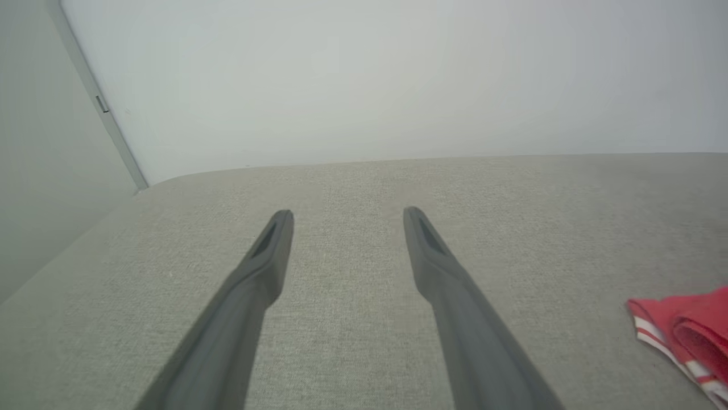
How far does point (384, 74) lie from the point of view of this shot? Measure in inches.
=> The camera is 22.1in from point (384, 74).
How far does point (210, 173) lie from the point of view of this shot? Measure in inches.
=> The camera is 18.7in from point (210, 173).
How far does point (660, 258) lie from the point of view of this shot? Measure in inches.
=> The camera is 9.4in from point (660, 258).
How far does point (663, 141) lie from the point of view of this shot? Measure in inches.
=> The camera is 24.1in from point (663, 141).
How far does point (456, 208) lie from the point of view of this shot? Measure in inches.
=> The camera is 12.6in from point (456, 208).
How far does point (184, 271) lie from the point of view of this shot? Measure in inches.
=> The camera is 10.4in from point (184, 271).
